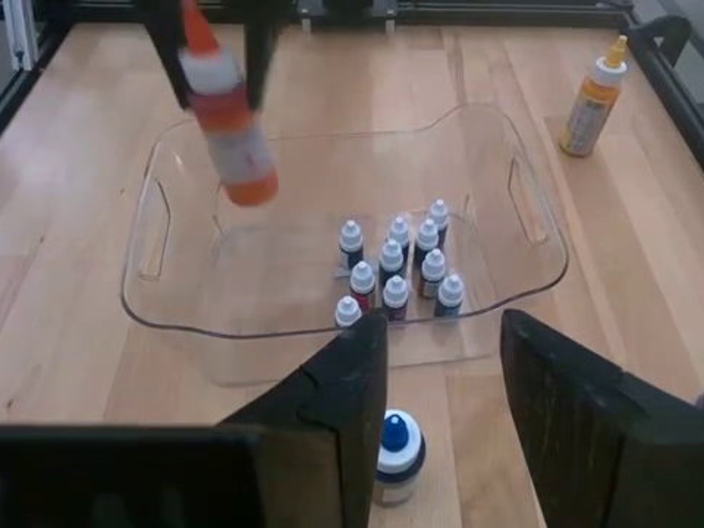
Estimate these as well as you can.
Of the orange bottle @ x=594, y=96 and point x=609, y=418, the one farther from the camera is the orange bottle @ x=594, y=96.
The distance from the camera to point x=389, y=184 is eighteen inches.
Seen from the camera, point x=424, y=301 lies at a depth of fifteen inches.
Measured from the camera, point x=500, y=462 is twelve inches away.
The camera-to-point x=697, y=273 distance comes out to fifteen inches.
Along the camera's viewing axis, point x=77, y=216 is eighteen inches out.
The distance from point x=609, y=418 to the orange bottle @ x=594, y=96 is eighteen inches.
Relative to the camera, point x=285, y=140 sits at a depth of twenty inches.
